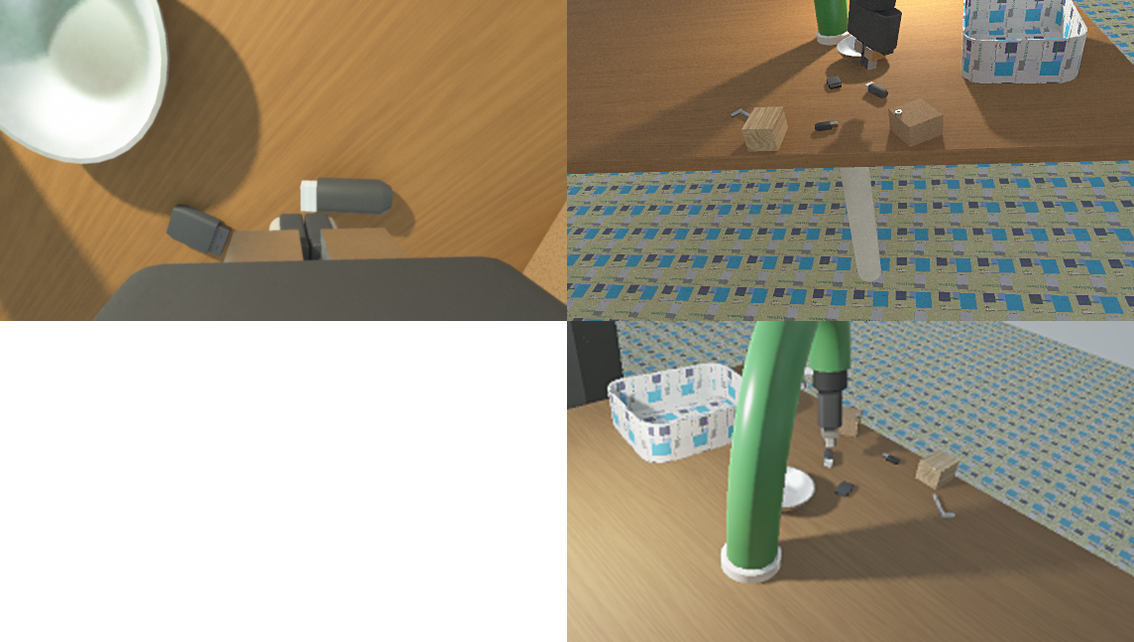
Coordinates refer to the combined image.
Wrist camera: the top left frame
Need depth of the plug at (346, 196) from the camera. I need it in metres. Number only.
0.151
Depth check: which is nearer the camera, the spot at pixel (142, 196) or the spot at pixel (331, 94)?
spot at pixel (331, 94)
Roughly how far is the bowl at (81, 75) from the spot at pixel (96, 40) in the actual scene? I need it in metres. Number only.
0.024
